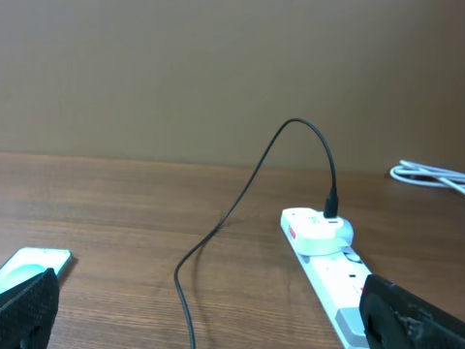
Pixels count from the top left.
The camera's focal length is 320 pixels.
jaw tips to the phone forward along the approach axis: 213 mm.
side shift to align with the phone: Left 208 mm.
